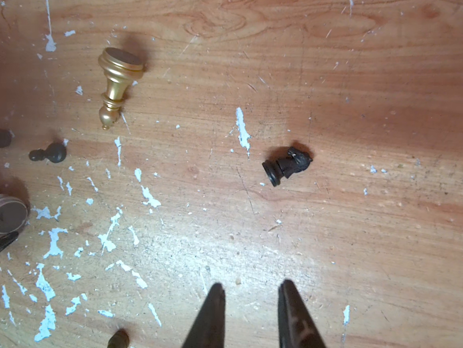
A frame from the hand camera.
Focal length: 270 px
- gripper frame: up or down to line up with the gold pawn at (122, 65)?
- Up
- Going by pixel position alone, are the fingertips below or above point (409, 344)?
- Above
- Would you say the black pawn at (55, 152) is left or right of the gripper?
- Left
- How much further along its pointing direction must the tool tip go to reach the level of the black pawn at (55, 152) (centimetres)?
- 13 centimetres
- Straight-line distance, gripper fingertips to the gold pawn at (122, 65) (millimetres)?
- 160 millimetres
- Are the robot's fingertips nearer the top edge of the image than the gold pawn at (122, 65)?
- No
